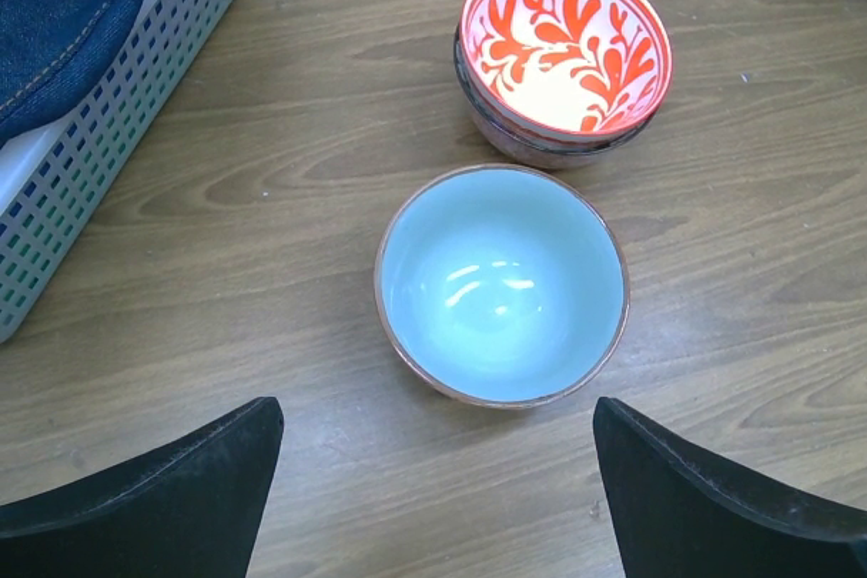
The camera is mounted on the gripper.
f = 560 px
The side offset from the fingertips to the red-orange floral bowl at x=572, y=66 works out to 7.4 centimeters to the right.
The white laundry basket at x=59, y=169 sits 21.7 centimeters from the gripper's fingertips.
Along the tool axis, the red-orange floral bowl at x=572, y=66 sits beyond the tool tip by 25.9 centimeters.
